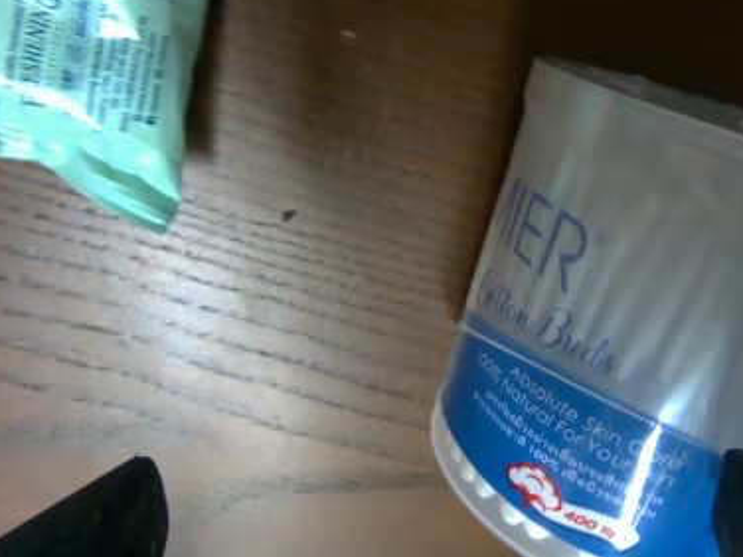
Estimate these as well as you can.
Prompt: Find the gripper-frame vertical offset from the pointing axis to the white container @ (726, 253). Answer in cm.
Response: 3.0 up

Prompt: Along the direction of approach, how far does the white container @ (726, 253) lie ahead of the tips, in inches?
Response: 1.1

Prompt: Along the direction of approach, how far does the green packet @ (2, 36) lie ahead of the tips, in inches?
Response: 1.9

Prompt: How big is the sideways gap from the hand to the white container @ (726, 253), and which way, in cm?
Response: 5.0 to the right

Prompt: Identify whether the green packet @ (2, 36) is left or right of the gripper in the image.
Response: left

